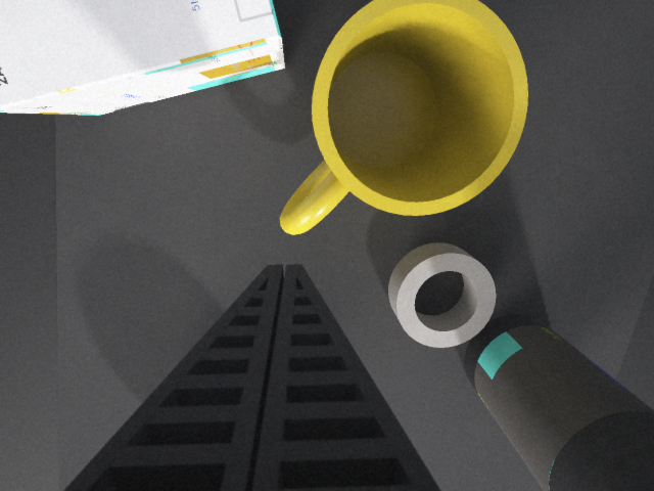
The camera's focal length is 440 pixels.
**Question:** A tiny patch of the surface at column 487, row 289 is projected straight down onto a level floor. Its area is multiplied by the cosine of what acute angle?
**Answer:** 0°.

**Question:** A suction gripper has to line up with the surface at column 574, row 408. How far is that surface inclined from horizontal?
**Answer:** 90°.

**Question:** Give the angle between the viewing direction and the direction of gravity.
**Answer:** 16°.

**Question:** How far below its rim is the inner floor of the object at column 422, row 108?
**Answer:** 65 millimeters.

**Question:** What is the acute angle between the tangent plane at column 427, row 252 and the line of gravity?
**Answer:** 0°.

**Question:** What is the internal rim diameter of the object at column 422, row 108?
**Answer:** 61 millimeters.

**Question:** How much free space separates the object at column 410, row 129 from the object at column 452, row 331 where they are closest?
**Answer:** 38 millimeters.

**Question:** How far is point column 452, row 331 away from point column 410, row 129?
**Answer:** 102 millimeters.

